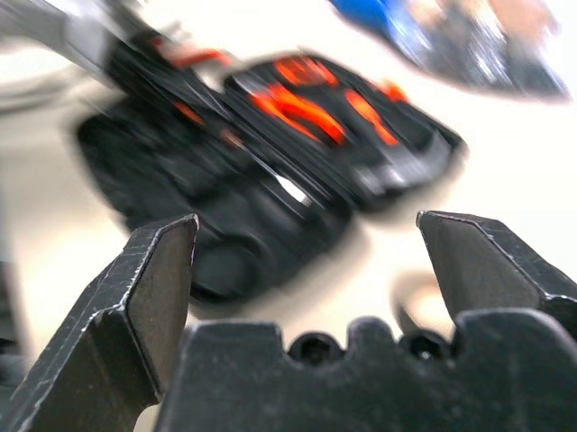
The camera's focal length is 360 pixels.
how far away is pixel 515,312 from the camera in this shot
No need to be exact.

Around 0.05 m

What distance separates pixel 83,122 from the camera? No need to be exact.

Around 0.32 m

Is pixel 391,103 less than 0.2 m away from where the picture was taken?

Nope

